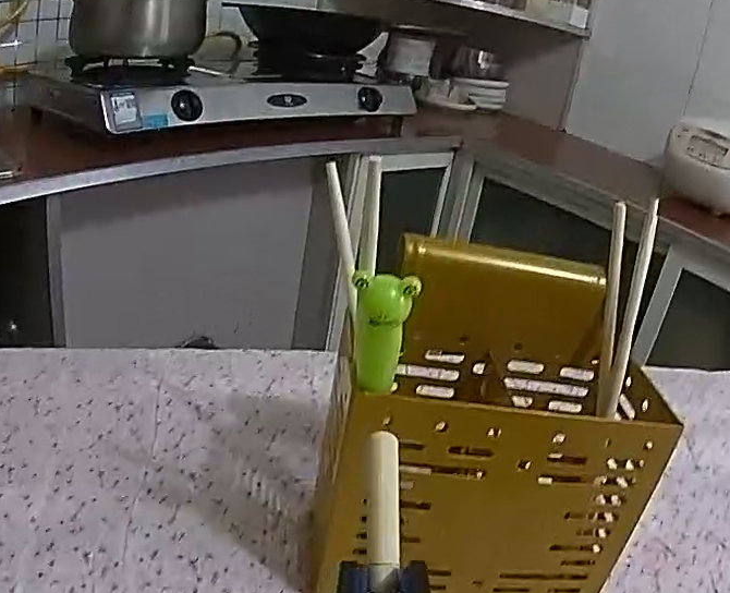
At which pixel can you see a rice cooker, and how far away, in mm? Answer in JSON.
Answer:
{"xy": [720, 164], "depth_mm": 1253}

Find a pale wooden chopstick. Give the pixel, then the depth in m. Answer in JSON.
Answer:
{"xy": [379, 507], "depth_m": 0.128}

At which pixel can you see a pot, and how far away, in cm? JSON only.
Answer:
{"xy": [143, 11], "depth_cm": 99.7}

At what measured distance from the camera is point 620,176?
1454 millimetres

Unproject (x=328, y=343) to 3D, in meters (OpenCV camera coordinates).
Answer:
(-0.077, 0.099, 1.416)

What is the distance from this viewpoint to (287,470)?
386mm

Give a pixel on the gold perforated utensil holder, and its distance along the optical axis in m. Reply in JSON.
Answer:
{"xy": [491, 507], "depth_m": 0.281}

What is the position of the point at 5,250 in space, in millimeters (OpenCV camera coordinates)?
(-544, -90, 927)

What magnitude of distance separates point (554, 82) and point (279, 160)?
1022 mm

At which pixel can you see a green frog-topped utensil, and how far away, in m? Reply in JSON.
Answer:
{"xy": [382, 327], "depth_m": 0.234}

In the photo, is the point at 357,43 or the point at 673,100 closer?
the point at 357,43

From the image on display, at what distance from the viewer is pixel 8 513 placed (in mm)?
310

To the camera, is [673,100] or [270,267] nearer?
[270,267]

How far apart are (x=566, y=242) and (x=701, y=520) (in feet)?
3.299

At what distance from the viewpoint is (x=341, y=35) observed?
1.302 m

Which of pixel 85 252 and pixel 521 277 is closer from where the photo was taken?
pixel 521 277

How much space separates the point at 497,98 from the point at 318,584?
1.783 meters

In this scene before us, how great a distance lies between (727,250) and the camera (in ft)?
3.555

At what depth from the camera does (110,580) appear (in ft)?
0.942

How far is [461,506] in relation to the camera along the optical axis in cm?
27.9

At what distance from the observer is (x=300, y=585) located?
0.311m

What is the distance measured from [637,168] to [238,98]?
1022mm
